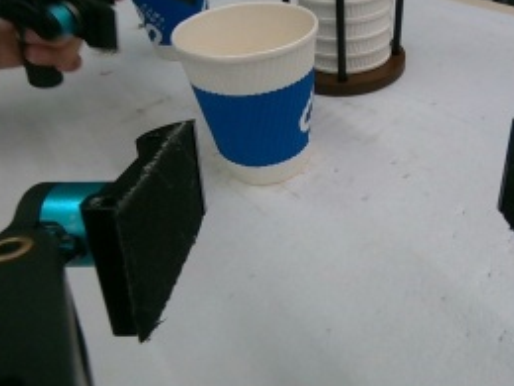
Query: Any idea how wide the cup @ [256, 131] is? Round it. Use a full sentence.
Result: The breadth of the cup @ [256, 131] is about 6 cm.
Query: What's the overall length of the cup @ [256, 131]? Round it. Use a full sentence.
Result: End to end, the cup @ [256, 131] spans about 11 cm.
